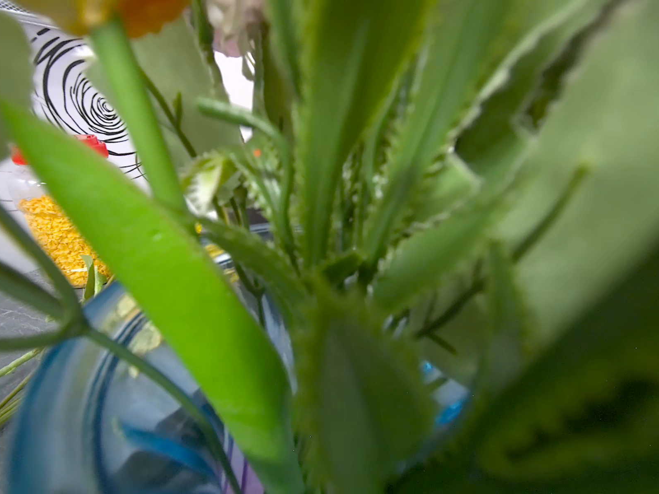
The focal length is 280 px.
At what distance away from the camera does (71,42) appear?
469mm

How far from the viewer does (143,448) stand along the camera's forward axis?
0.462 feet

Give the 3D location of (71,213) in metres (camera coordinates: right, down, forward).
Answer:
(-0.052, -0.006, 0.052)

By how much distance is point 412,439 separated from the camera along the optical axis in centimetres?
7.1

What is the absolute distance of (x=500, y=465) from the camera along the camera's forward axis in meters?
0.057

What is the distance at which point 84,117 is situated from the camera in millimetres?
513

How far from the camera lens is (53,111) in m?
0.471

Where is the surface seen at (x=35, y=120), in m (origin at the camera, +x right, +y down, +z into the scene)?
(-0.057, -0.023, 0.049)

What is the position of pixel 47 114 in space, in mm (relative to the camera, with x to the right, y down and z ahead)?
(-518, -226, 466)

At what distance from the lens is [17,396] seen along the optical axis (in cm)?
25.2

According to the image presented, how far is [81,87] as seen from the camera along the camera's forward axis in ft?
1.633

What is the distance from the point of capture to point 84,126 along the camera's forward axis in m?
0.517
